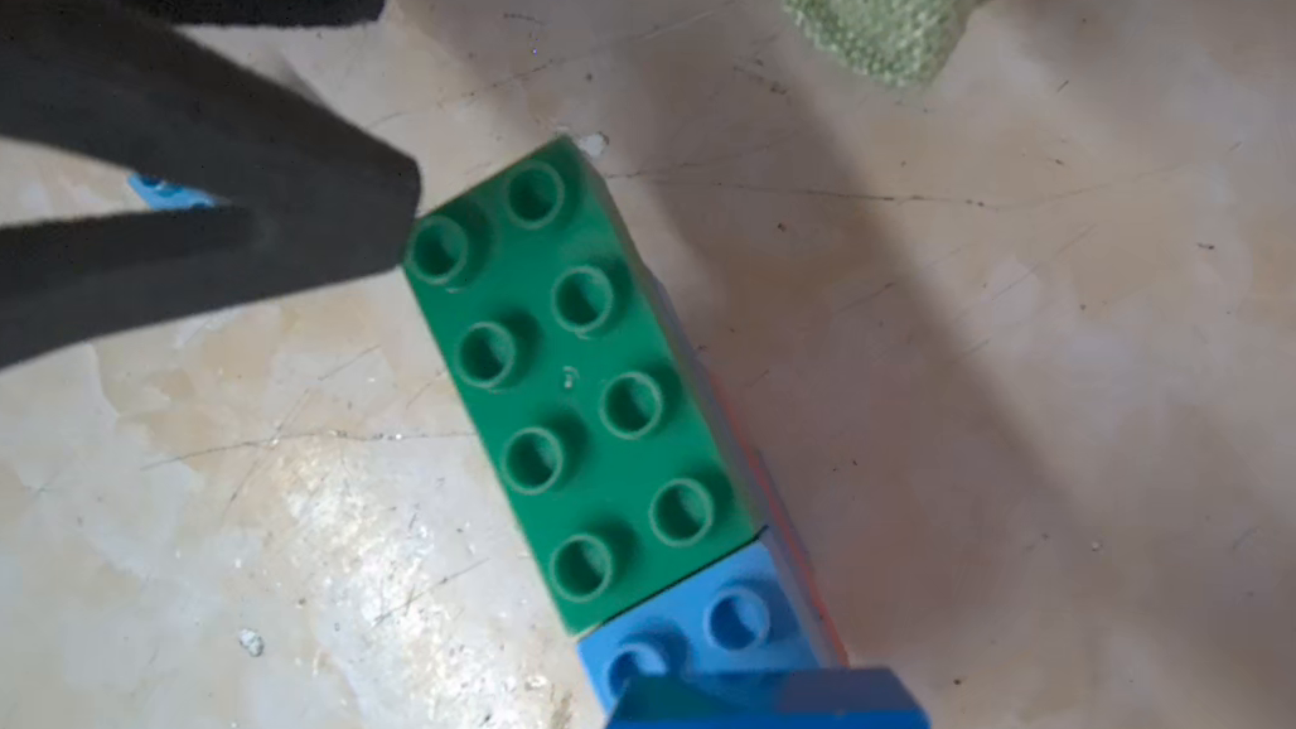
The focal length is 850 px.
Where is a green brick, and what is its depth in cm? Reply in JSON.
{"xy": [627, 484], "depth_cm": 13.0}
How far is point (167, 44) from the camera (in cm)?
7.8
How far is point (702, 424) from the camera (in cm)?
12.9
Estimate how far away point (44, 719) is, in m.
0.217
